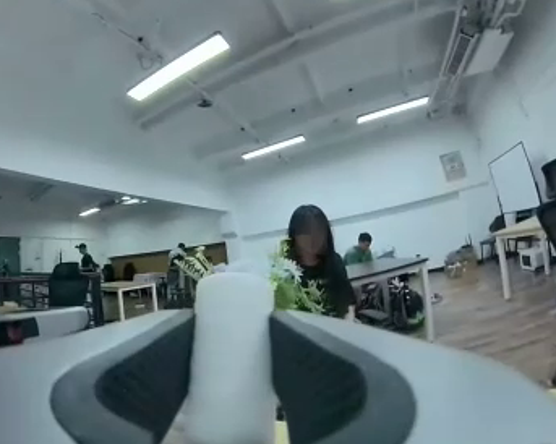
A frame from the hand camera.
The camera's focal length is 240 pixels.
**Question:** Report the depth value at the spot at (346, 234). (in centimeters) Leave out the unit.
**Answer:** 494.8

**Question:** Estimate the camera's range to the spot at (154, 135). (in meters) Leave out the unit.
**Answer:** 3.747

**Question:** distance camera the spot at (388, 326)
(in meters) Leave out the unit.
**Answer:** 2.505

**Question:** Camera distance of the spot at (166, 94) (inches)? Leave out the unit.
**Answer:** 118.8

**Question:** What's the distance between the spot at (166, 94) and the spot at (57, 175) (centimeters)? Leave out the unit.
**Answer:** 191.5

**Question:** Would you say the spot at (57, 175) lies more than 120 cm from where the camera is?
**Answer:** Yep

